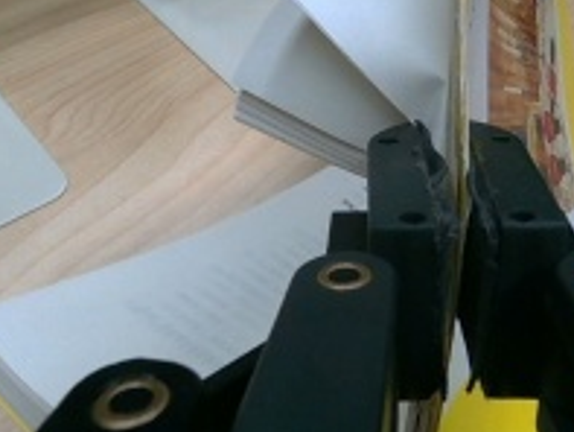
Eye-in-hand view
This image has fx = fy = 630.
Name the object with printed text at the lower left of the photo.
An open book's page
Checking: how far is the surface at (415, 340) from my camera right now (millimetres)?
82 mm
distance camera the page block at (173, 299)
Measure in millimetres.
246 mm
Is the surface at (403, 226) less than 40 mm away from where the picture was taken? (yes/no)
No
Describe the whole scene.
A black robotic gripper is closed around part of an open book, with its pages fanned out on a light wood-grain surface. A pale, rounded-corner object sits at the left edge, and patches of yellow show at the right and bottom.
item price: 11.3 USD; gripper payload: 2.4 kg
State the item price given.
The item price is 11.3 USD.
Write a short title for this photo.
Black Gripper Pinching an Open Book
